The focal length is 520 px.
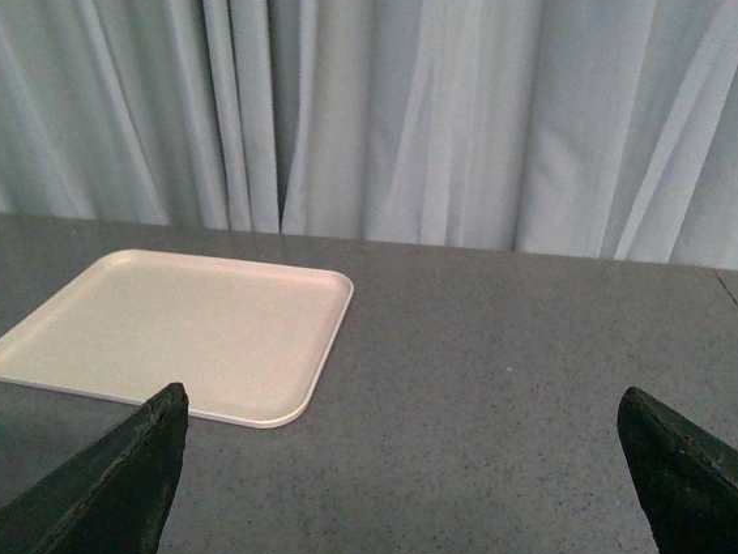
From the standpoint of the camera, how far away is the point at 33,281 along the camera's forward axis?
1.953 feet

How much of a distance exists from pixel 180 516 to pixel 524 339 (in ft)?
1.103

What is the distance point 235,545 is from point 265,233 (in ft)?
1.452

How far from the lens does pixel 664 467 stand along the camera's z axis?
85 millimetres

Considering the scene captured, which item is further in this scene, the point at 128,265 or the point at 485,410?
the point at 128,265

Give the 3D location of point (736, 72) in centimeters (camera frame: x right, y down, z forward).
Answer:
(34.3, -19.1, 49.0)

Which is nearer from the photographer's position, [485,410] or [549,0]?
[485,410]

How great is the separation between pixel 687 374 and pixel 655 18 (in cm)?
31.9

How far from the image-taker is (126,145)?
65.3 cm

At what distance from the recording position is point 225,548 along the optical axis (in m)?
0.324

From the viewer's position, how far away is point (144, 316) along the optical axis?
535 millimetres

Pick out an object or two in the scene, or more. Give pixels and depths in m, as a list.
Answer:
- plate (171, 331): 0.513 m

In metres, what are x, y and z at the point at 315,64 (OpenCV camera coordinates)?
(-0.058, -0.231, 0.567)

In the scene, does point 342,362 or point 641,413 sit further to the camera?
point 342,362

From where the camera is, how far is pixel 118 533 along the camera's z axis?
7.5 cm

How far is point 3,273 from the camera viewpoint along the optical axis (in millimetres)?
612

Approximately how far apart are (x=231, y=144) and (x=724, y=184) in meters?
0.548

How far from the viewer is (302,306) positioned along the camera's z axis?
0.551m
